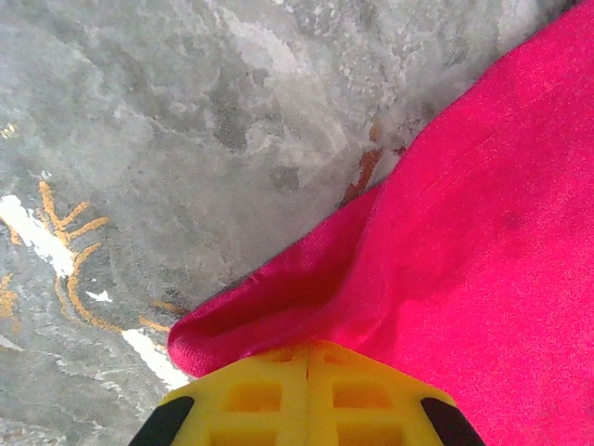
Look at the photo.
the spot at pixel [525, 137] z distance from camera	10.1 cm
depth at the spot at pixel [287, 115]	8.7 cm
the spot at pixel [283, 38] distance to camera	8.2 cm
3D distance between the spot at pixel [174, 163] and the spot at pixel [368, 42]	5.4 cm
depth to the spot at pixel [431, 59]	9.2 cm
